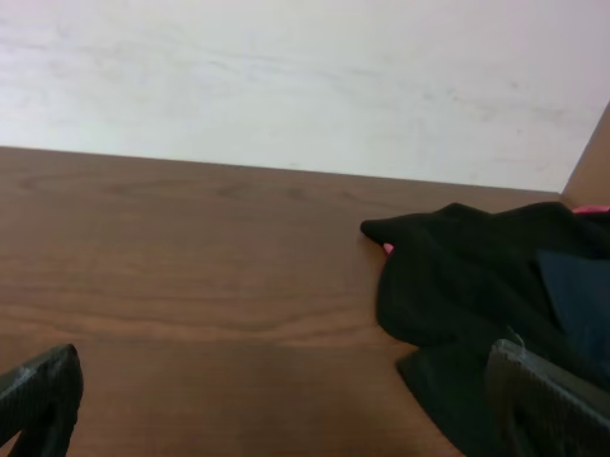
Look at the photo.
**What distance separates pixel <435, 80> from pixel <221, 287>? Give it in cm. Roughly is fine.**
41 cm

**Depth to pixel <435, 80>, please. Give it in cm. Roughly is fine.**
57 cm

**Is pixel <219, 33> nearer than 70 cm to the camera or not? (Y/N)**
Y

